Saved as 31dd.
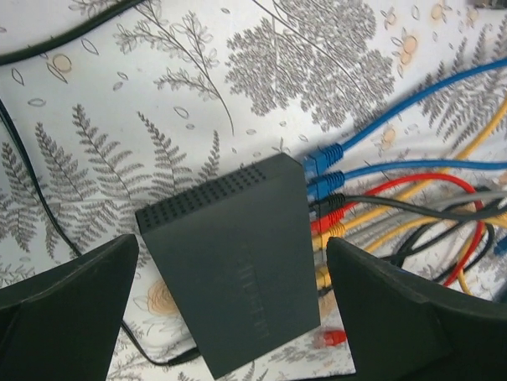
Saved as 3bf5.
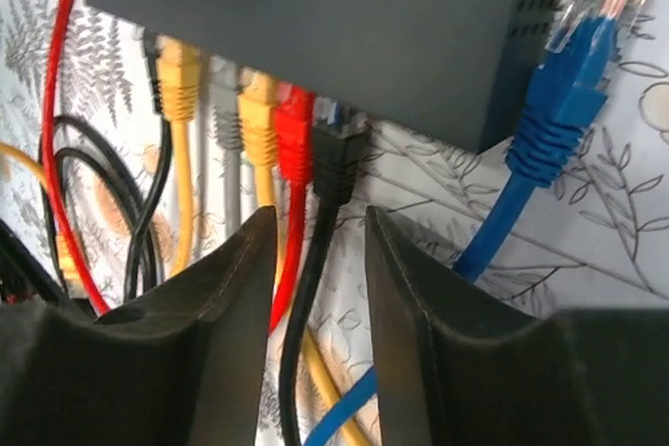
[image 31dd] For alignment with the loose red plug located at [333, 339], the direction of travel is right.
